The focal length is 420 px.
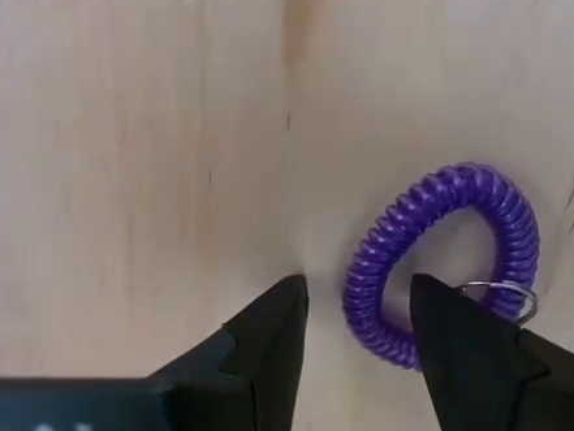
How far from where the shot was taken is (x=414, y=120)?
3.23 inches

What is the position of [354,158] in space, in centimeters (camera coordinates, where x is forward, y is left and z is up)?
(8.5, -1.4, 1.2)

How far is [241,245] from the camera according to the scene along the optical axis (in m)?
0.09

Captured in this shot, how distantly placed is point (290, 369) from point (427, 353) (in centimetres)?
3.0

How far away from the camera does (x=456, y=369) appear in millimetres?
75

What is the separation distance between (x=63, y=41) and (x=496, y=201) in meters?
0.09

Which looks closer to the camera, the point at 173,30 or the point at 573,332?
the point at 173,30

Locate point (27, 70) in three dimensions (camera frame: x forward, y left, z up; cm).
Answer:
(7.8, 4.5, 2.5)

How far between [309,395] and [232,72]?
0.271 feet

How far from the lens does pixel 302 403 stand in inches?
4.42

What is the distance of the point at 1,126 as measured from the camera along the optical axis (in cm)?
8.2

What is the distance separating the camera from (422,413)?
0.12m

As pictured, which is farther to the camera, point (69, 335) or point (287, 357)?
point (69, 335)

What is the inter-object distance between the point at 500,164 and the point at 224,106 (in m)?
0.06

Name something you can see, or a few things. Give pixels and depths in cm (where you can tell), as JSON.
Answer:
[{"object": "purple spring keychain", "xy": [443, 261], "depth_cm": 9.5}, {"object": "small metal split ring", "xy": [504, 297]}]

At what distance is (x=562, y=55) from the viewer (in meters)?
0.08

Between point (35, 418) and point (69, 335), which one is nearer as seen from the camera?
point (35, 418)

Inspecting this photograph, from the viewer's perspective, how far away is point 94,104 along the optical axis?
0.08 meters
